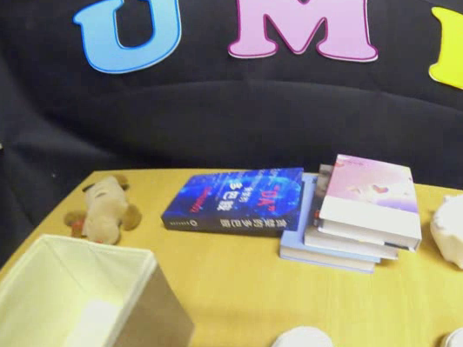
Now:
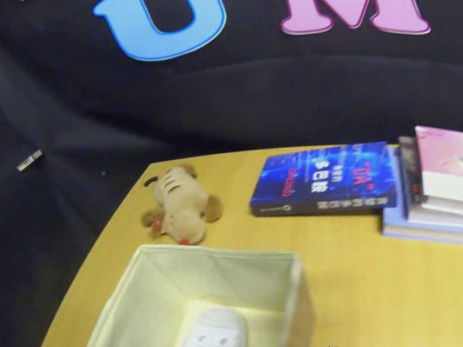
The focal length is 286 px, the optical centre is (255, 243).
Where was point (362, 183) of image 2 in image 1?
[265, 205]
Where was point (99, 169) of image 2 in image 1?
[50, 170]
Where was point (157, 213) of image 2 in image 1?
[79, 215]
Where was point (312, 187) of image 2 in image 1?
[219, 205]
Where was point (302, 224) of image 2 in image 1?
[206, 240]
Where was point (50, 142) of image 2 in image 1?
[11, 137]
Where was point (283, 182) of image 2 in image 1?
[196, 199]
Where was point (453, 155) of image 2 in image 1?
[367, 183]
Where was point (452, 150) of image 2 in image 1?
[369, 178]
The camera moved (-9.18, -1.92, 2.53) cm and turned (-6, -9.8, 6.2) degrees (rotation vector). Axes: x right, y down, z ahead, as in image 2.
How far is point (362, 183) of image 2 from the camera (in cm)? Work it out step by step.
Same point in image 1: (265, 205)
Lens distortion: too large to triangulate
Depth by eye ≈ 45.1 cm
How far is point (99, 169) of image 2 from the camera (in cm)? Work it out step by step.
Same point in image 1: (50, 170)
Lens distortion: too large to triangulate
Depth by eye ≈ 88.7 cm
